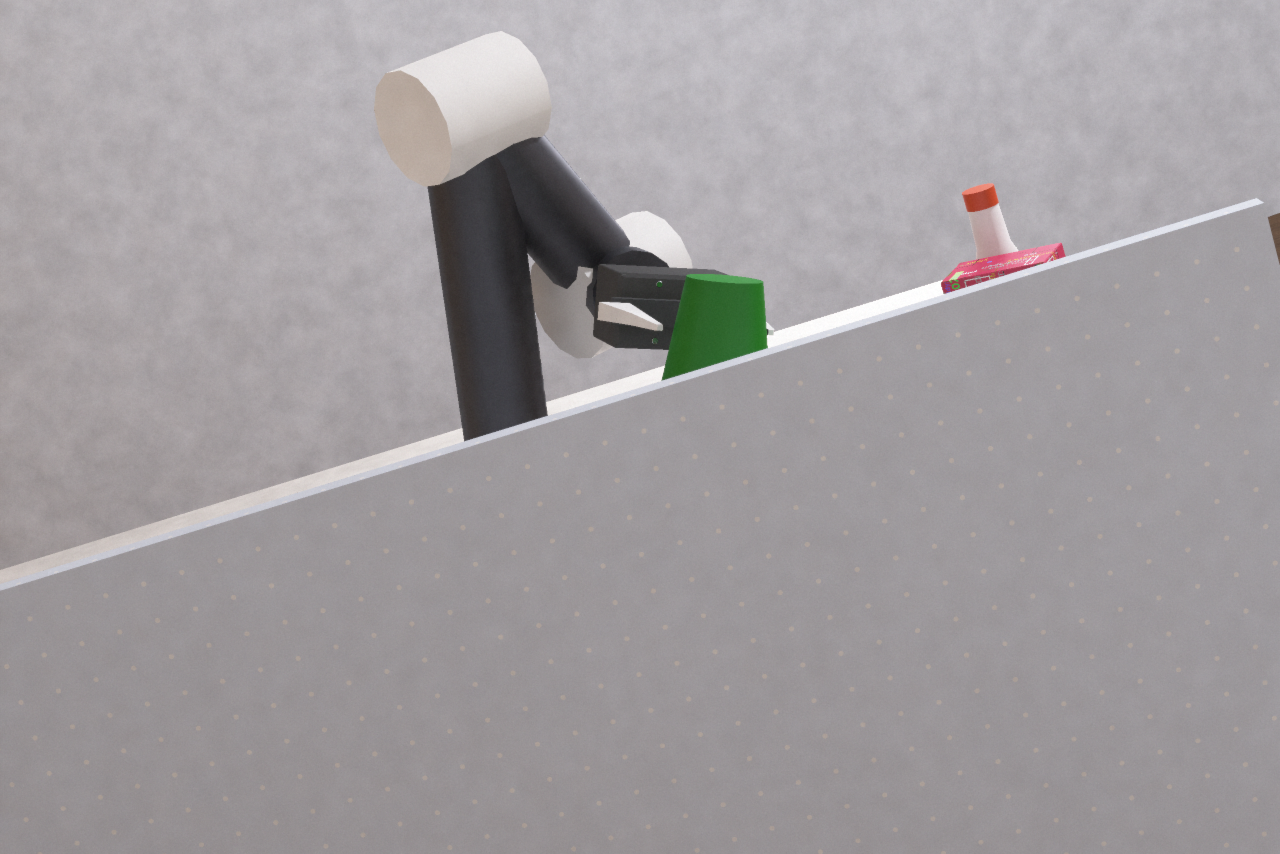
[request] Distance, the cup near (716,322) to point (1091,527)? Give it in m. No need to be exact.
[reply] 0.3 metres
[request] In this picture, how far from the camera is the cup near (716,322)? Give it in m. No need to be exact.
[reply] 1.8 metres
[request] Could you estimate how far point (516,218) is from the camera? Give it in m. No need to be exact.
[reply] 2.0 metres
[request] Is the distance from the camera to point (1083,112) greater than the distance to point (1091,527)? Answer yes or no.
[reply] Yes
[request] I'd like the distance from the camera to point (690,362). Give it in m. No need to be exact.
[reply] 1.8 metres
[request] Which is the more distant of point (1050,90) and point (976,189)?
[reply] Point (1050,90)
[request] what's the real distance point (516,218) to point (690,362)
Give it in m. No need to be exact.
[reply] 0.3 metres
